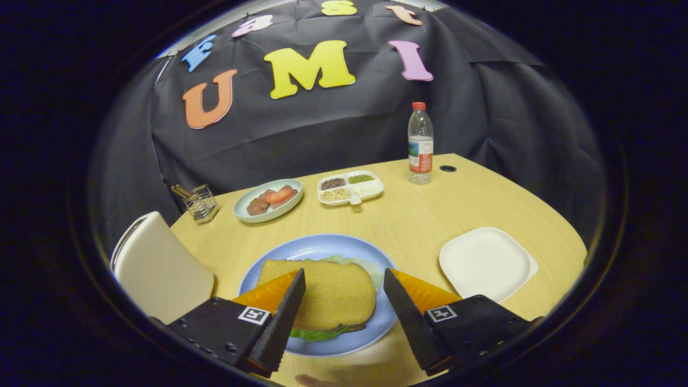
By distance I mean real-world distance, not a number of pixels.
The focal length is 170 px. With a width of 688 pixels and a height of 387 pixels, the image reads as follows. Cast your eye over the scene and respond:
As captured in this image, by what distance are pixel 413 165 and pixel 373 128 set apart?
36.5 centimetres

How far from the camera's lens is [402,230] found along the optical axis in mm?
284

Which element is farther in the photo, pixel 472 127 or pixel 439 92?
pixel 472 127

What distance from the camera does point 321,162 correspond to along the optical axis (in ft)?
2.323

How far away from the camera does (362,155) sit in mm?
726

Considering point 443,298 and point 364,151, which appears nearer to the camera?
point 443,298

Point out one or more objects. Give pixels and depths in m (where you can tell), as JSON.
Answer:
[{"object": "red cap", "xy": [419, 107], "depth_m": 0.322}, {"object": "white divided tray", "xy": [371, 189], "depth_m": 0.414}, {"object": "white toaster", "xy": [161, 269]}, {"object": "square white tray", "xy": [486, 263], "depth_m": 0.163}, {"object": "round blue plate", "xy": [301, 252], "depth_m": 0.245}, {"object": "pale green oval dish", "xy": [242, 207], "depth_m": 0.420}]

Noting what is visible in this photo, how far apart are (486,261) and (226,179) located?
91.6cm

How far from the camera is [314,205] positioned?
0.414 m

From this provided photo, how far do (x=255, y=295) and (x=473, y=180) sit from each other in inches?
21.27

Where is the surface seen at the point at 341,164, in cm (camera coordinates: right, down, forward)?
(-3.2, -16.2, 72.8)

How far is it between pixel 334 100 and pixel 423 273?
0.715 m

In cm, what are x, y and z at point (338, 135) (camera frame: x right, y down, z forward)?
(-4.2, -29.2, 66.8)

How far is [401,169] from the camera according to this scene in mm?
551

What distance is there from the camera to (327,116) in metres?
0.623

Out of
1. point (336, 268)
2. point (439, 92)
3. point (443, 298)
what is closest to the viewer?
point (443, 298)

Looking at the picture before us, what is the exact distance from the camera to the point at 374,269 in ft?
0.630

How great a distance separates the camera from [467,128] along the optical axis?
671 mm
